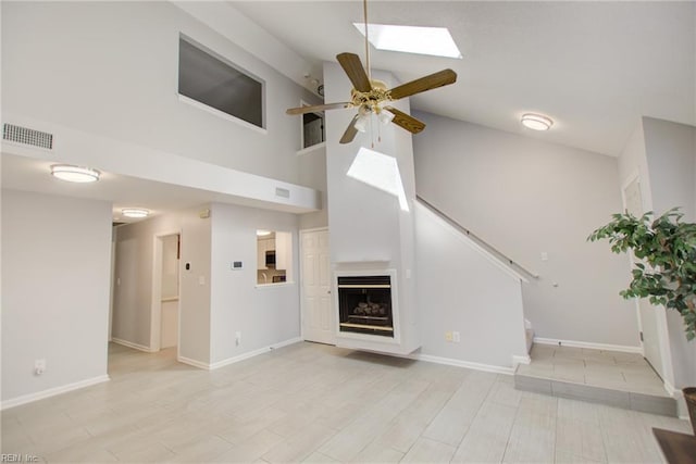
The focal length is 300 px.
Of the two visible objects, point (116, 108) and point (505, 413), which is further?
point (116, 108)

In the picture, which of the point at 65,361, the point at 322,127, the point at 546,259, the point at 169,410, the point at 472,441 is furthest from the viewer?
the point at 322,127

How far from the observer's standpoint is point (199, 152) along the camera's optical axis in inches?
168

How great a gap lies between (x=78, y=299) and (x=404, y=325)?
13.7 ft

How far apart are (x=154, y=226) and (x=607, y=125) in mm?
6744

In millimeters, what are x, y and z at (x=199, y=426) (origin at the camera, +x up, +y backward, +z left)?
(-1761, -2756, 1343)

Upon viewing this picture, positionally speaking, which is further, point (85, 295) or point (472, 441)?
point (85, 295)

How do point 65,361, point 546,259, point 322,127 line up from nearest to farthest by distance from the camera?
point 65,361
point 546,259
point 322,127

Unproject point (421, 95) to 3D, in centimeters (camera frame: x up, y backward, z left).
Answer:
(206, -458, -110)

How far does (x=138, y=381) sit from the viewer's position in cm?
392

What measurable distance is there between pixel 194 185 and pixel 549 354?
494 centimetres

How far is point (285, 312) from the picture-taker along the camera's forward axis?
556 cm

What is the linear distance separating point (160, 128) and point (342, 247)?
113 inches

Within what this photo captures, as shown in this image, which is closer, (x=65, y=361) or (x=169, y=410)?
(x=169, y=410)

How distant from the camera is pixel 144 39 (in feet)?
12.5

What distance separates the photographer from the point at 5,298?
132 inches

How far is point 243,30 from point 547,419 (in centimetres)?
633

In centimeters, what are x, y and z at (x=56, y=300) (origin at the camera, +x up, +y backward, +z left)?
(-83, -369, 354)

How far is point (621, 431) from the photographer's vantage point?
2451 millimetres

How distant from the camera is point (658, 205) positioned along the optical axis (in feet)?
8.86

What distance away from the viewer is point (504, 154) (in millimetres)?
4797

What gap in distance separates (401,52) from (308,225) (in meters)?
3.36

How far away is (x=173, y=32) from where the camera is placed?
4.19m
